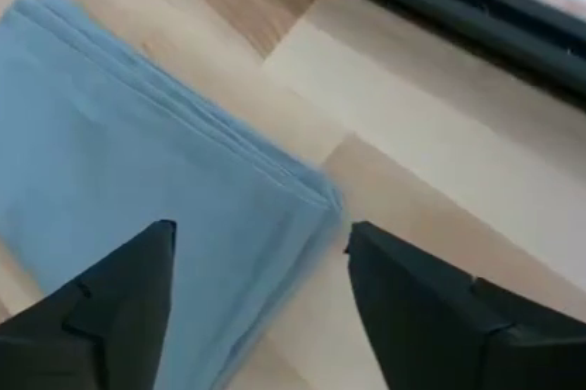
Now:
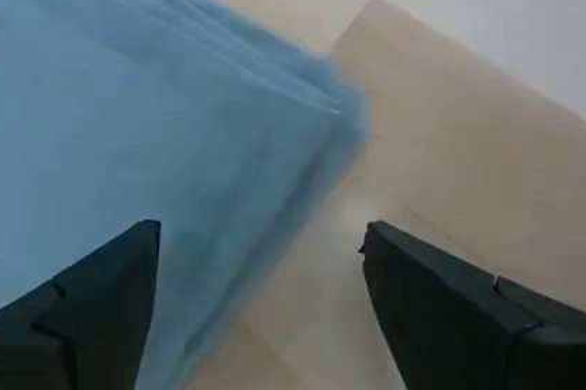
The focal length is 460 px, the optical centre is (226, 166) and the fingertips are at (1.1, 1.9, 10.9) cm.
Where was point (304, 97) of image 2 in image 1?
[306, 196]
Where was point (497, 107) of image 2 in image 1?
[431, 210]
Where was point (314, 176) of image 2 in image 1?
[313, 246]
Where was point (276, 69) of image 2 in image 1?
[289, 177]
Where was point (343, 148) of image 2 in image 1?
[331, 230]
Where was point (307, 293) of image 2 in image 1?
[314, 327]
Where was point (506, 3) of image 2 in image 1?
[433, 145]
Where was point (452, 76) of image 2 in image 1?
[402, 188]
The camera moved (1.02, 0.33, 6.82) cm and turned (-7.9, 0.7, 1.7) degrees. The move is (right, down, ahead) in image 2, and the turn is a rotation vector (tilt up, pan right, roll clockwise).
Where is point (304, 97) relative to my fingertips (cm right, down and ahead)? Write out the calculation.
Match in image 1: (306, 196)
Lens distortion: small
Without the rotation = (306, 196) rotated by (7.9, -0.7, -1.7) degrees = (300, 130)
Disparity in y = 130 - 97 = 33 px
Pixels from centre = 130 - 166 = -36 px
Depth = (focal length * move down - pixels from centre * move ahead) / disparity = (460 * 0.33 - (-36) * 6.82) / 33 = (151.8 - (-245.52)) / 33 = 397.32 / 33 = 12.0 cm
Right of the camera = (x - centre x) * depth / focal length = (304 - 226) * 12.0 / 460 = 2.0 cm
Down from the camera = (y - centre y) * depth / focal length = (97 - 166) * 12.0 / 460 = -1.8 cm
Offset = (right, down, depth) - fingertips = (2.0, -1.8, 12.0) - (1.1, 1.9, 10.9) = (0.9, -3.7, 1.1) cm
Between the fingers? no
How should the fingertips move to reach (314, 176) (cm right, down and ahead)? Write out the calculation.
Match in image 1: (313, 246)
Lens distortion: small
Without the rotation = (313, 246) rotated by (7.9, -0.7, -1.7) degrees = (307, 179)
Disparity in x = 307 - 314 = -7 px, too small to triangulate
Depth ~ 11.4 cm
Right of the camera = (x - centre x) * depth / focal length = (314 - 226) * 11.4 / 460 = 2.2 cm
Down from the camera = (y - centre y) * depth / focal length = (176 - 166) * 11.4 / 460 = 0.2 cm
Offset = (right, down, depth) - fingertips = (2.2, 0.2, 11.4) - (1.1, 1.9, 10.9) = (1.1, -1.7, 0.5) cm
Between the fingers? maybe
